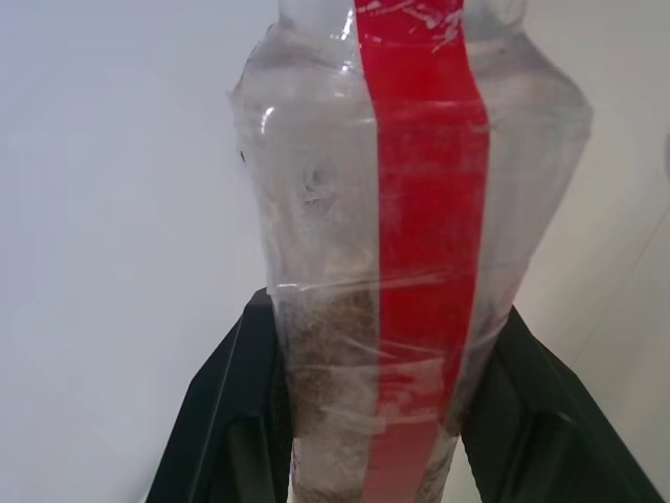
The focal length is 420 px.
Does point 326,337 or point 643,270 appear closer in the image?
point 326,337

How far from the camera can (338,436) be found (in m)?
0.072

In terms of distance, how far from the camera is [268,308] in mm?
74

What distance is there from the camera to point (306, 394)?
0.226ft

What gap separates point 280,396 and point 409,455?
0.027m

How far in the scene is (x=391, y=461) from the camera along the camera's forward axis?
0.243 feet

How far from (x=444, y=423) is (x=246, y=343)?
3.6cm

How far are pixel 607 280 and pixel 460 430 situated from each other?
250 millimetres

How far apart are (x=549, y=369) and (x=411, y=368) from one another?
21mm

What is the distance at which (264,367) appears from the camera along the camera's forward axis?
0.062 metres

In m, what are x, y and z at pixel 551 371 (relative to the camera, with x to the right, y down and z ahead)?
(0.033, 0.018, 0.063)

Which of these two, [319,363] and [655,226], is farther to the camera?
[655,226]

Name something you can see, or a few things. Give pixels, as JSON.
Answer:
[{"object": "red label strip", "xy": [424, 209]}]

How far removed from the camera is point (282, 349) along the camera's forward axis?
68 mm

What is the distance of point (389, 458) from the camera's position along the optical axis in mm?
74

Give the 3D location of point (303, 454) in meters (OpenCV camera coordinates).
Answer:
(-0.006, 0.037, 0.076)

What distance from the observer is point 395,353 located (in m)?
0.062
